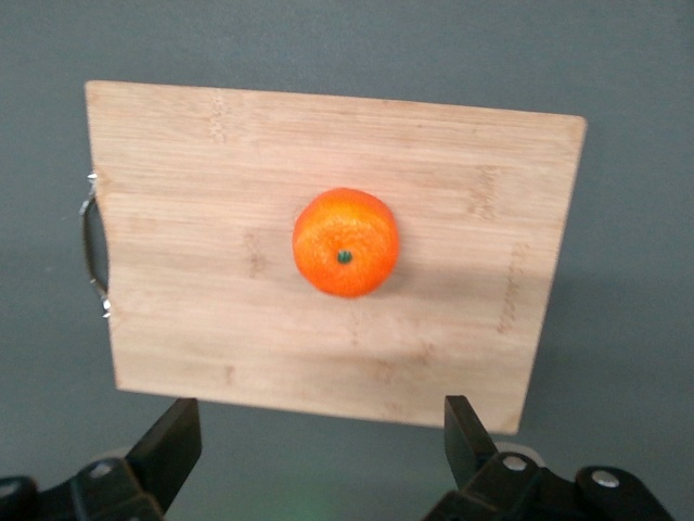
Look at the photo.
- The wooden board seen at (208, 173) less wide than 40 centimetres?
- yep
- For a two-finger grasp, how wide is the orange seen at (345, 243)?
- 6.3 centimetres
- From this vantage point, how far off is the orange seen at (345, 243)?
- 24.1 centimetres
